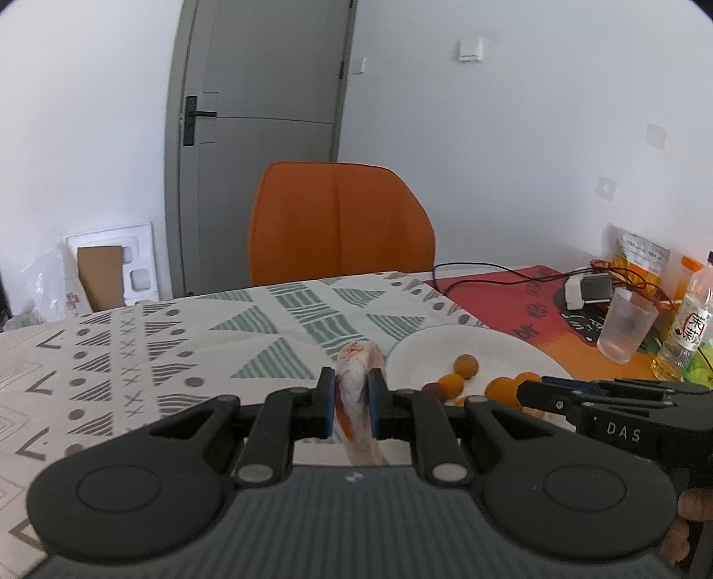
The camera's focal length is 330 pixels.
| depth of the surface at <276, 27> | 116.6 cm |
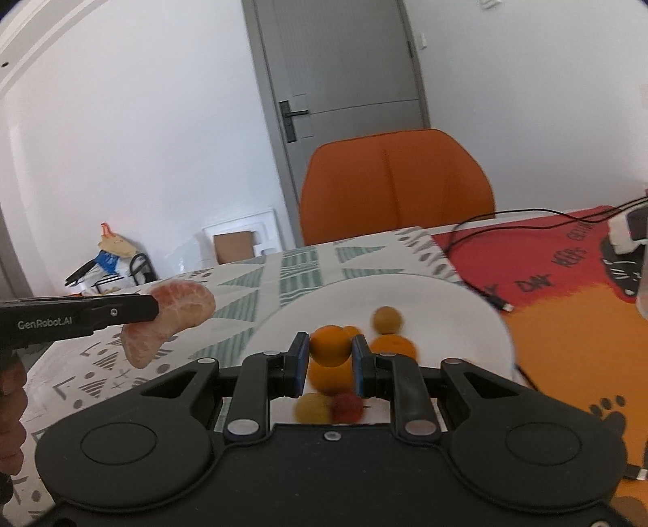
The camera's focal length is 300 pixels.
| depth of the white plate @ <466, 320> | 22.7 cm |
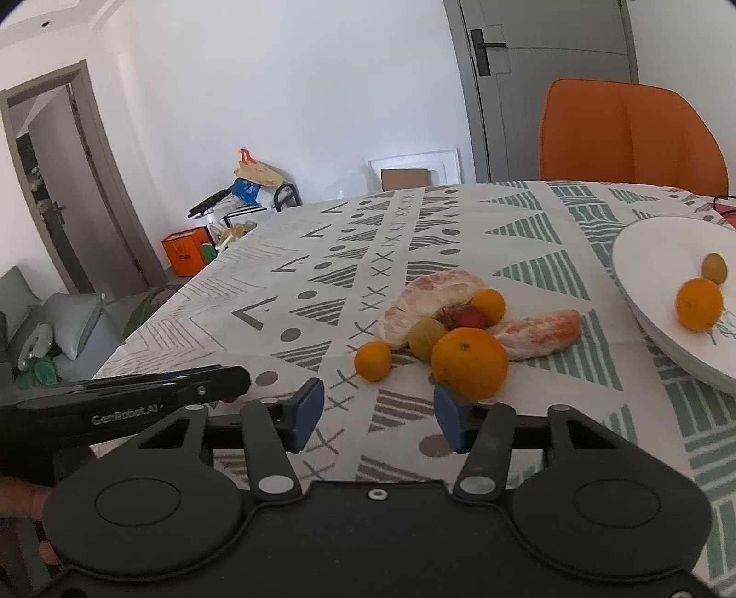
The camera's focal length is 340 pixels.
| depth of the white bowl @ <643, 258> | 20.8 cm |
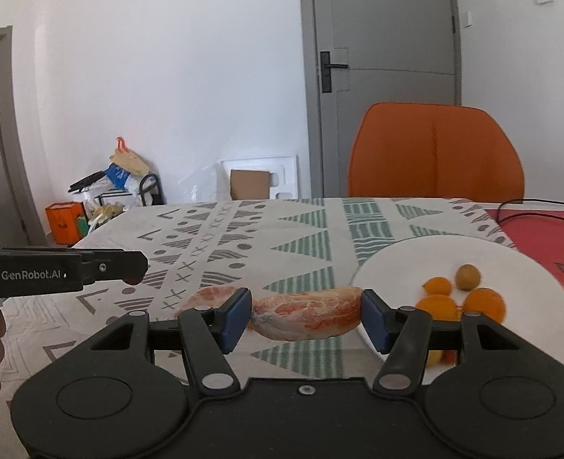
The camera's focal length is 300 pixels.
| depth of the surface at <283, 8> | 133.1 cm |
